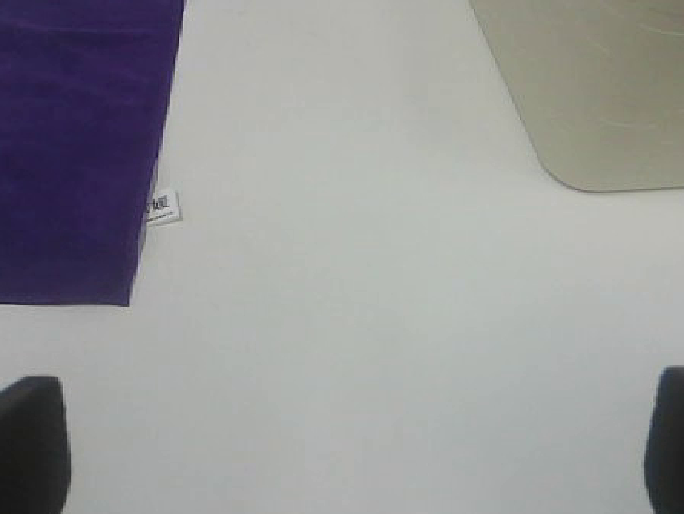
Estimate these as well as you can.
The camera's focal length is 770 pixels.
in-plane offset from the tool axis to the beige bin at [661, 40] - Right 161 mm, up 21 mm
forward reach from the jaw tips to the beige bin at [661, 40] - 294 mm
